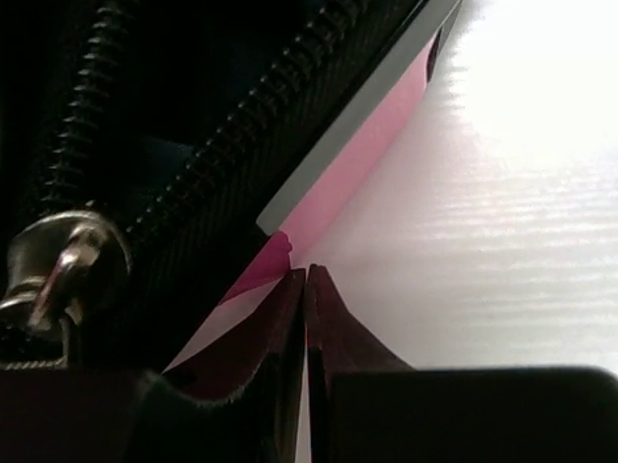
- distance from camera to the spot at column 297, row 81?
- The camera is separated from the spot at column 297, row 81 by 103 millimeters.
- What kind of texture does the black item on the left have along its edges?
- Ridged, with rows of small teeth
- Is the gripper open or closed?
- Closed, or very nearly so
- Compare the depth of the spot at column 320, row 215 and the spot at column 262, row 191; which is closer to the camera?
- Checking the spot at column 320, row 215 against the spot at column 262, row 191, the one with less depth is the spot at column 262, row 191.
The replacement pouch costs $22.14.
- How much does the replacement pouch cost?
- The replacement pouch costs $22.14.
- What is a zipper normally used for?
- Fastening and unfastening an opening
